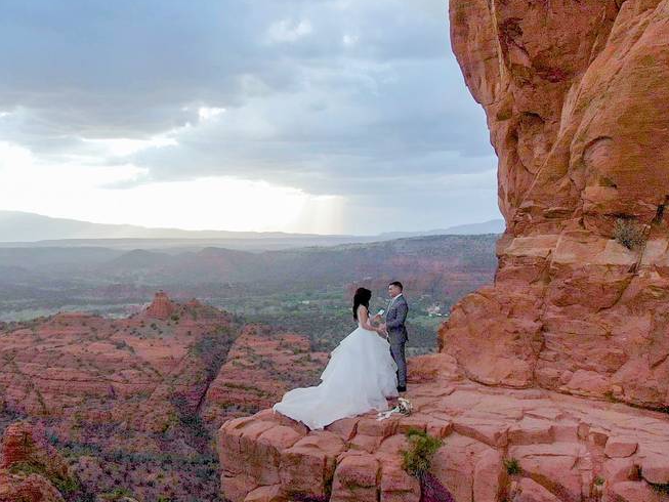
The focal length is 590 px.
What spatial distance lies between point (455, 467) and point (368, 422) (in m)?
1.85

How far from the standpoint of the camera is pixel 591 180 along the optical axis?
35.1 ft

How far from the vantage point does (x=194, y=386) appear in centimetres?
4033

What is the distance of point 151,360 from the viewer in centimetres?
4220

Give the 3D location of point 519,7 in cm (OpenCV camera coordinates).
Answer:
(427, -560, 1308)

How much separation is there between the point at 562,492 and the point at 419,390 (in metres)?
3.79

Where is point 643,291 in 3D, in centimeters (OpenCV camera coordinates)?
(537, 70, 1001)

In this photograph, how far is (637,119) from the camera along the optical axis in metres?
9.75

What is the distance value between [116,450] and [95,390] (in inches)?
300

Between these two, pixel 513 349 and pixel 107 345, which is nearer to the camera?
pixel 513 349

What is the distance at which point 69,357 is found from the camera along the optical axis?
4221cm

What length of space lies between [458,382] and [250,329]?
4115 centimetres

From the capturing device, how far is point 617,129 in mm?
9992

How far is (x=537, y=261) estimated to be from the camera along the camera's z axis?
39.1ft

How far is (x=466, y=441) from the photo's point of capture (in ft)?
31.4

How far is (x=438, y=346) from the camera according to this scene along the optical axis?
44.2 ft

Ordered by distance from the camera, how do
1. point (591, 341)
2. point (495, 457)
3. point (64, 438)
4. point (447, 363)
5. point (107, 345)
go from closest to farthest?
point (495, 457)
point (591, 341)
point (447, 363)
point (64, 438)
point (107, 345)

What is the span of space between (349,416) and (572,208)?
591 cm

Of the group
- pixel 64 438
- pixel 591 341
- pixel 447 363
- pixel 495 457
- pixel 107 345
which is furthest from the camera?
pixel 107 345

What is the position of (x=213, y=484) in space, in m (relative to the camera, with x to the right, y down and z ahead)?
(-5.78, 11.20, 29.14)

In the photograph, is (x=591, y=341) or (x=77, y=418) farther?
(x=77, y=418)

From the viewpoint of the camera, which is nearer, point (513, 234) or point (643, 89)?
point (643, 89)

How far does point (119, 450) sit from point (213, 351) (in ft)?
45.2
